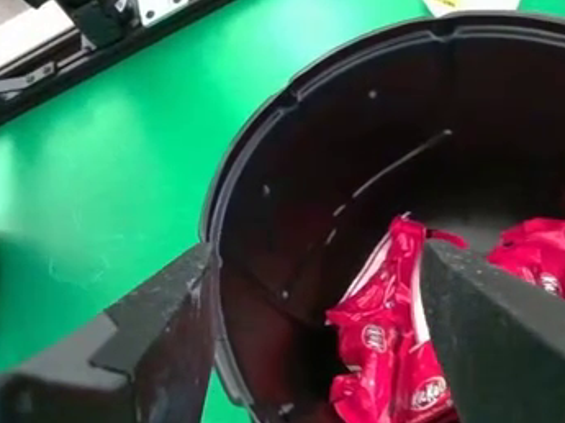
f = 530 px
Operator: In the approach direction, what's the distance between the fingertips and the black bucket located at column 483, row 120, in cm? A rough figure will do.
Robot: 14 centimetres along the approach axis.
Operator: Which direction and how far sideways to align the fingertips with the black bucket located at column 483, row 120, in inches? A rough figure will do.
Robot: Roughly 4 inches to the right for the black bucket located at column 483, row 120.
